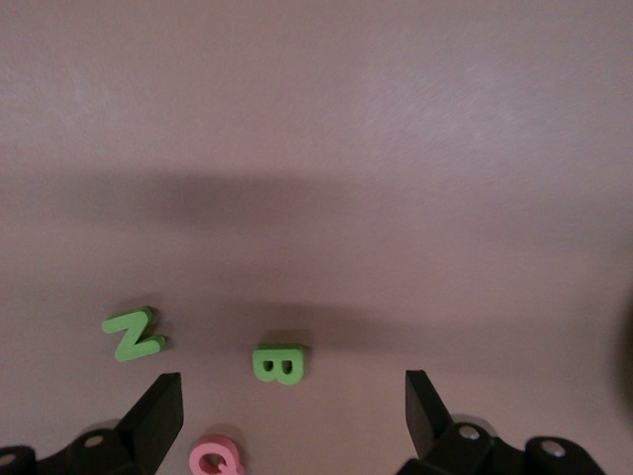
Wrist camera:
Q1. Find the left/right offset of the pink letter at x=215, y=460 relative to the tips of the gripper. Answer in mm. Count right as positive.
A1. -58

Q2. how far ahead along the gripper direction is the pink letter at x=215, y=460
Answer in mm.
A2. 82

